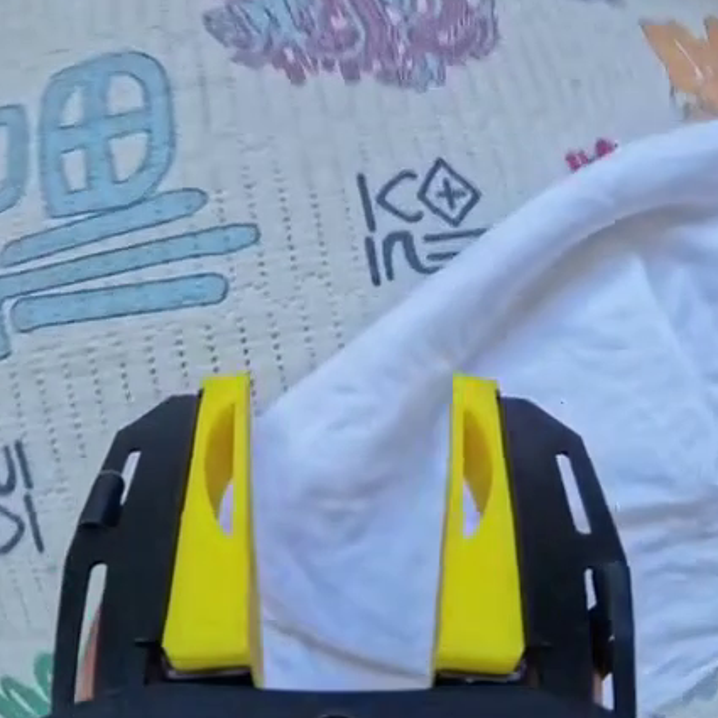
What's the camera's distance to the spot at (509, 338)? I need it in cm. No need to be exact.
22
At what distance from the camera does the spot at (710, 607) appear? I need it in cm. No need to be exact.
22
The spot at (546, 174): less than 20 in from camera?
yes
